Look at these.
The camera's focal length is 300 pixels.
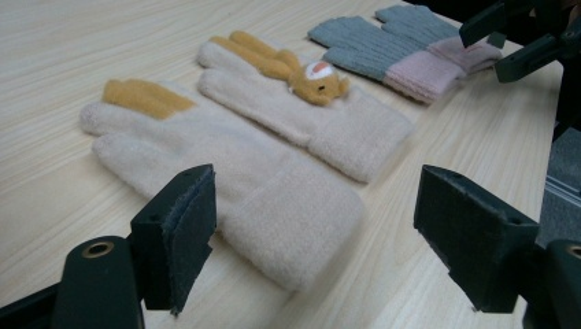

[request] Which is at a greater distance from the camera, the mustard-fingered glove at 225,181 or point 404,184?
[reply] I'd go with point 404,184.
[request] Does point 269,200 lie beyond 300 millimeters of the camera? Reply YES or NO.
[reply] NO
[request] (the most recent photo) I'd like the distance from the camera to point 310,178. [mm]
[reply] Estimated at 175 millimeters.
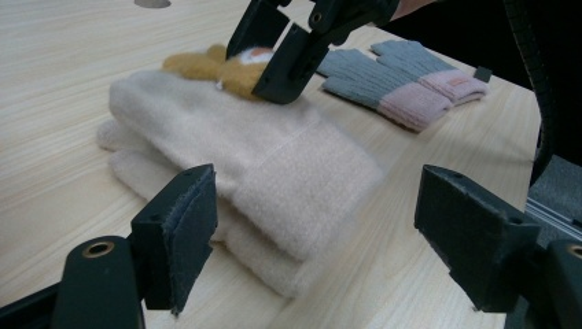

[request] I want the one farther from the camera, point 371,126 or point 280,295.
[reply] Point 371,126 lies farther out.
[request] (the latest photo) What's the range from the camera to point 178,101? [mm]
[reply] I'd estimate 164 millimeters.
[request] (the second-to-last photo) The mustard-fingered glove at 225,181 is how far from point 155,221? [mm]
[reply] Roughly 102 millimeters in a straight line.
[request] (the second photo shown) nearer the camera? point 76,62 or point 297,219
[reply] Point 297,219 is the nearer one.
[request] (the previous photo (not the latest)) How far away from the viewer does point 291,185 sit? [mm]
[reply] Estimated at 169 millimeters.
